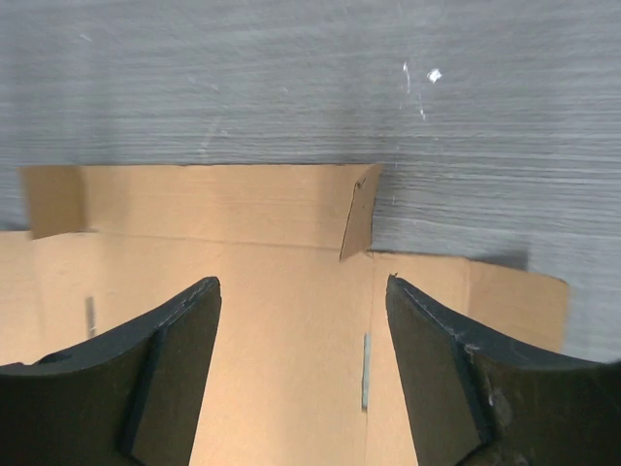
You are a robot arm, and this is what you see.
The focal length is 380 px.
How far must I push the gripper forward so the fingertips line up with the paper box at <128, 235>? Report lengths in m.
Close to 0.129 m.
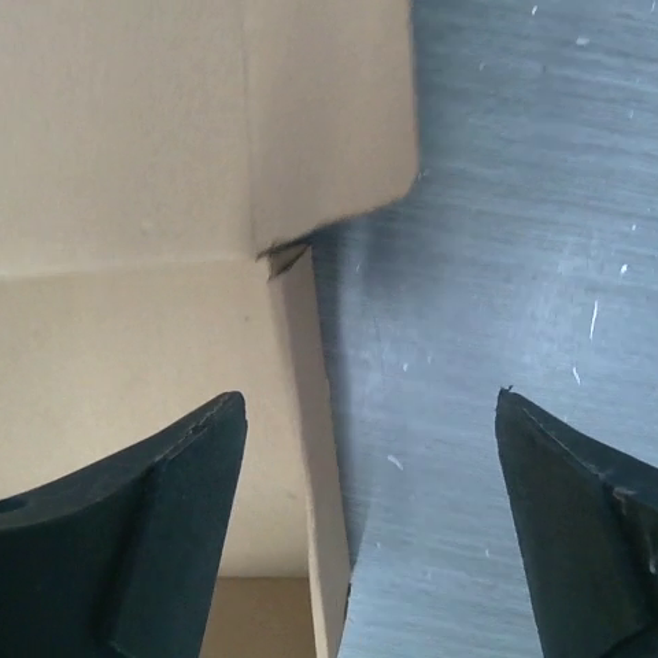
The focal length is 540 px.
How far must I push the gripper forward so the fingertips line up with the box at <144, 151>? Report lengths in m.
Close to 0.076 m.
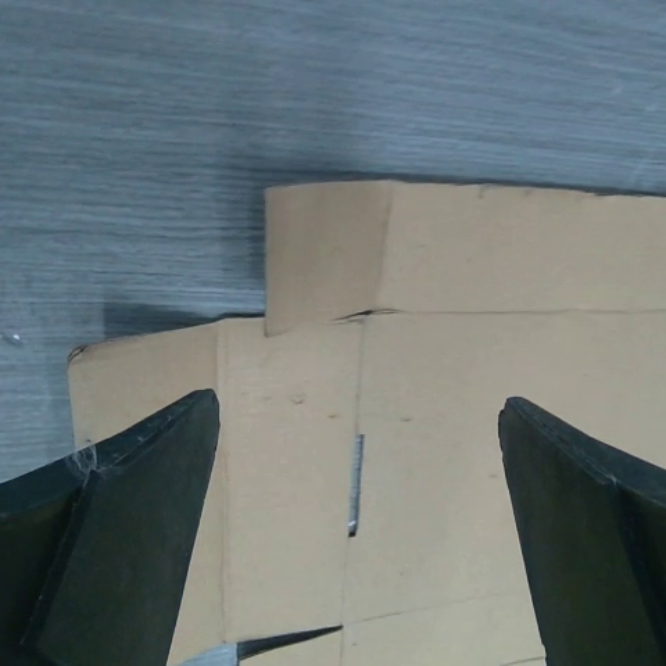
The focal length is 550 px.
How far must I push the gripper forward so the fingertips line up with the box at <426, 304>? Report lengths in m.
Close to 0.088 m.
